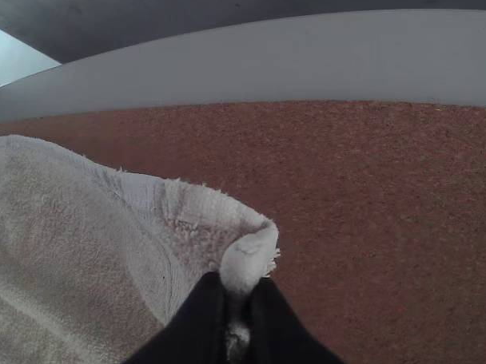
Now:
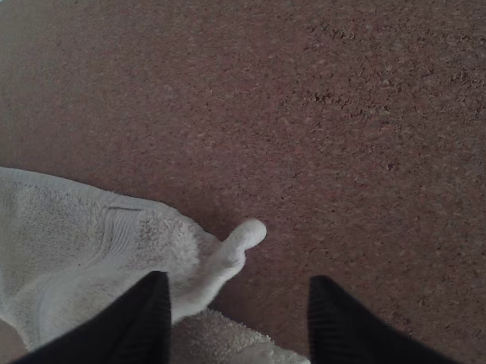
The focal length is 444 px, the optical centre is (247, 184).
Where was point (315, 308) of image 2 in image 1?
on the gripper
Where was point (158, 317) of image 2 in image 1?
on the gripper
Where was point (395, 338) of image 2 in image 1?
on the gripper
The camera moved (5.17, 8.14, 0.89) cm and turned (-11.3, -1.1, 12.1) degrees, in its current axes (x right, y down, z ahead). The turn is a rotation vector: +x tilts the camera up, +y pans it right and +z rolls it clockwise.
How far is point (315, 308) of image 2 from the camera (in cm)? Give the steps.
Same point in image 1: it moves with the camera, so can't triangulate
Depth by eye ≈ 8.6 cm
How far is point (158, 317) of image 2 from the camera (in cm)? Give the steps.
Same point in image 1: it moves with the camera, so can't triangulate
Depth by eye ≈ 8.6 cm
